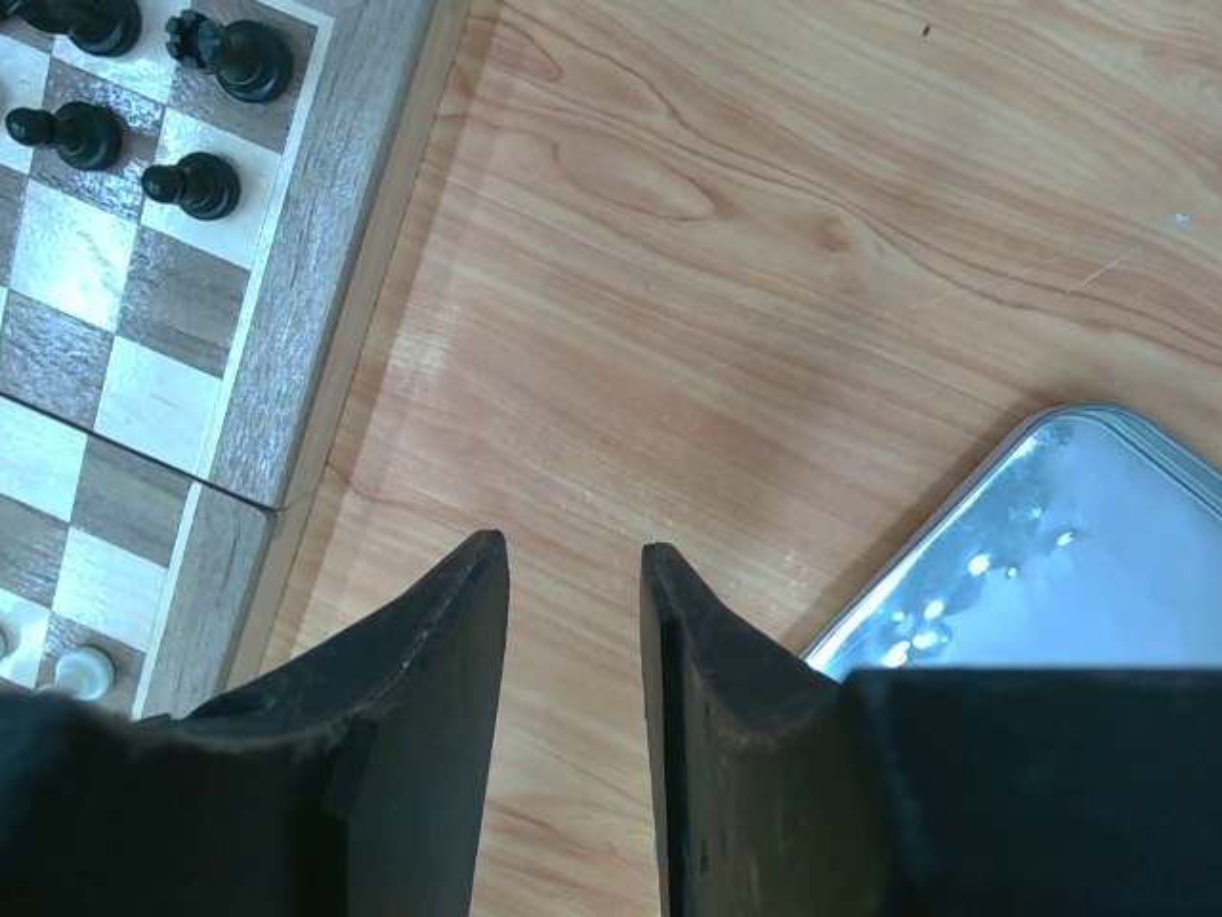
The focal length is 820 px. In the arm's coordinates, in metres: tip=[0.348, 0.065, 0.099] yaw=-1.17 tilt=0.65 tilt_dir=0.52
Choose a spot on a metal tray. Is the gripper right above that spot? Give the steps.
Metal tray: at (1096, 558)
Where the gripper would land: (612, 448)
Error right in the picture ≈ 0.132 m
Error up in the picture ≈ -0.027 m
Picture right, in the arm's axes = (cos(yaw), sin(yaw)) = (cos(-1.17), sin(-1.17)) = (0.390, -0.921)
Picture up, in the arm's axes = (-sin(yaw), cos(yaw)) = (0.921, 0.390)
Move = error right × picture right + error up × picture up = 0.132 × (0.390, -0.921) + (-0.027) × (0.921, 0.390) = (0.027, -0.132) m
Target = tip + move = (0.348, 0.065) + (0.027, -0.132) = (0.375, -0.067) m
Distance to move = √(0.027² + (-0.132)²) = 0.135 m
Lined up (within 0.02 m)? 0.135 ≥ 0.02, so no
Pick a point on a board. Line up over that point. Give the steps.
Board: at (113, 325)
Where the gripper would land: (612, 448)
Error right in the picture ≈ -0.127 m
Error up in the picture ≈ 0.036 m
Picture right, in the arm's axes = (cos(yaw), sin(yaw)) = (cos(-1.17), sin(-1.17)) = (0.390, -0.921)
Picture up, in the arm's axes = (-sin(yaw), cos(yaw)) = (0.921, 0.390)
Move = error right × picture right + error up × picture up = -0.127 × (0.390, -0.921) + 0.036 × (0.921, 0.390) = (-0.016, 0.131) m
Target = tip + move = (0.348, 0.065) + (-0.016, 0.131) = (0.332, 0.196) m
Distance to move = √((-0.016)² + 0.131²) = 0.132 m
Already lined up (within 0.02 m)? 0.132 ≥ 0.02, so no
